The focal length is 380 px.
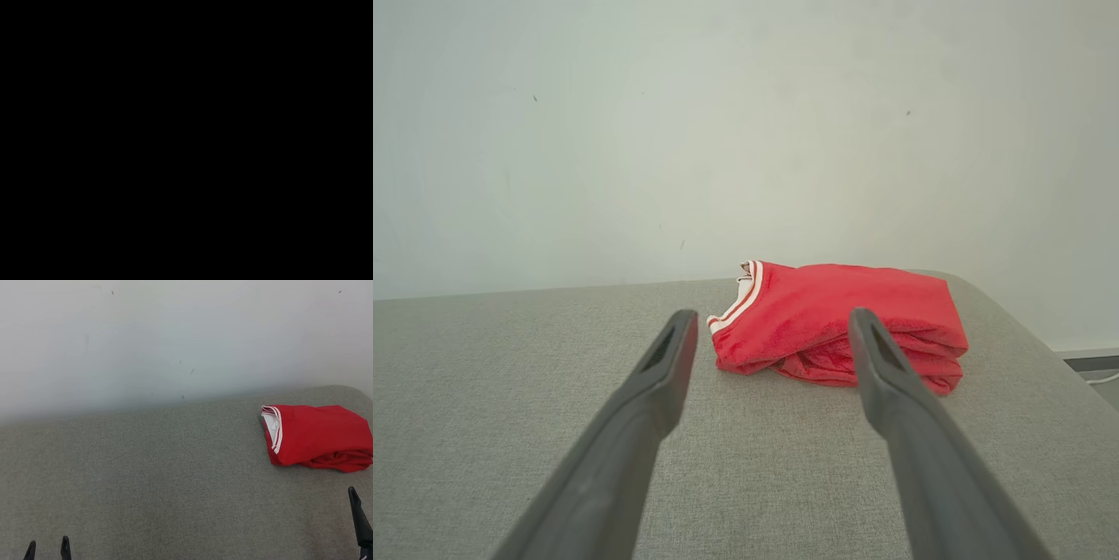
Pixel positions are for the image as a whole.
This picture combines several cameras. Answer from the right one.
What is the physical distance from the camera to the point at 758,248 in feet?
2.179

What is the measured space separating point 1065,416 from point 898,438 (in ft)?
1.070

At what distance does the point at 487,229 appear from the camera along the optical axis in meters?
0.668

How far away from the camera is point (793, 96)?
1.837 feet

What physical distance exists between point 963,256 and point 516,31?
0.781 meters

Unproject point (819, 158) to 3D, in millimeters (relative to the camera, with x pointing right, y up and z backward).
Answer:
(115, 190, -595)

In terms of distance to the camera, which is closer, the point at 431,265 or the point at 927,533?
the point at 927,533

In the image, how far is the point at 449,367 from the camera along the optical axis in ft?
1.222

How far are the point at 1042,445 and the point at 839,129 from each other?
48.1 cm

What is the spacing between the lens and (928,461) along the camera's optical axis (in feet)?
0.194

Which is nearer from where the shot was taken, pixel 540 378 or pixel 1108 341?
pixel 540 378

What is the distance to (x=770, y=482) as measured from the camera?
24.7cm

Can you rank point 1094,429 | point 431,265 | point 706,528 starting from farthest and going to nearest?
point 431,265 → point 1094,429 → point 706,528

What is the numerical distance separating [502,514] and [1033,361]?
0.443 meters

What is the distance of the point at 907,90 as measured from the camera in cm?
54.9

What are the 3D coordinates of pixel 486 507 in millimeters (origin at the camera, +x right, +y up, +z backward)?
(-163, -143, -248)

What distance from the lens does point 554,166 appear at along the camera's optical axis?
0.619 metres

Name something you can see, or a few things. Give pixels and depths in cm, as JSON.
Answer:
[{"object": "garment", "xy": [832, 323], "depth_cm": 28.7}]
